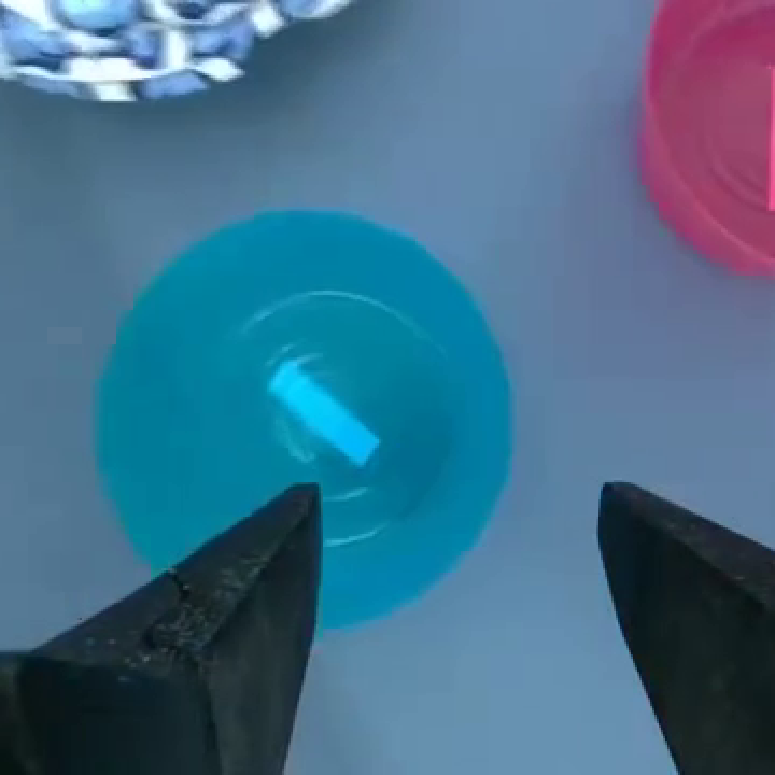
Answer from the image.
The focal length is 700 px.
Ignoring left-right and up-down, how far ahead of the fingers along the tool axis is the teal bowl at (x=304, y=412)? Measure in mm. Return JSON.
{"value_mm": 138}
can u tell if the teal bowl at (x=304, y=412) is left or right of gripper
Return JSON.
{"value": "left"}
